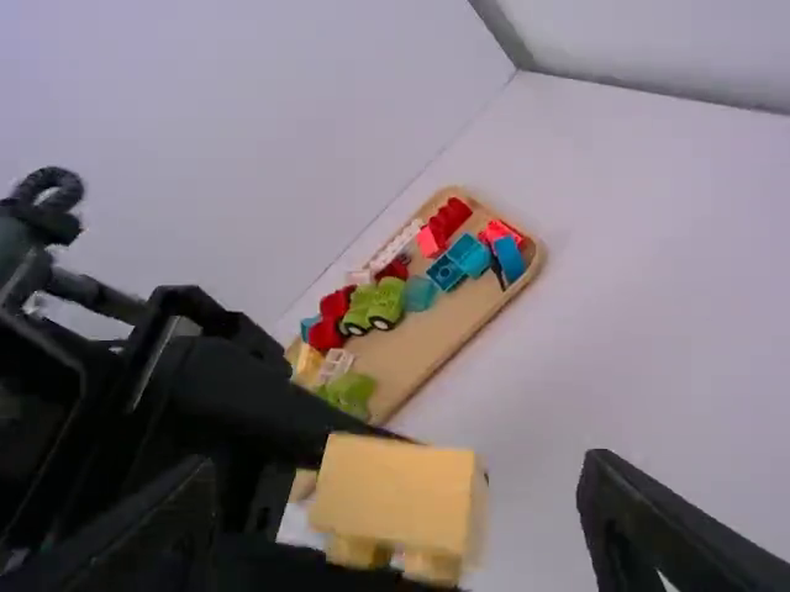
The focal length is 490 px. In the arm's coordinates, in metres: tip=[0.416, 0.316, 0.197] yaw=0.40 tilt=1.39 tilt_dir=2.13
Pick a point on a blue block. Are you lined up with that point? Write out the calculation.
Blue block: at (467, 252)
Spot straight below the gripper: (400, 479)
Gap right in the picture ≈ -0.077 m (measured in the arm's xy plane; from this camera angle, the point appears right of the landing spot)
Gap up in the picture ≈ 0.372 m
Picture right, in the arm's axes = (cos(yaw), sin(yaw)) = (cos(0.40), sin(0.40)) = (0.921, 0.389)
Picture up, in the arm's axes = (-sin(yaw), cos(yaw)) = (-0.389, 0.921)
Move = gap right · picture right + gap up · picture up = -0.077 · (0.921, 0.389) + 0.372 · (-0.389, 0.921) = (-0.216, 0.313) m
New position = tip + move = (0.416, 0.316) + (-0.216, 0.313) = (0.200, 0.629) m
Length of the move = √((-0.216)² + 0.313²) = 0.380 m
Lined up (within 0.02 m)? 0.380 ≥ 0.02, so no
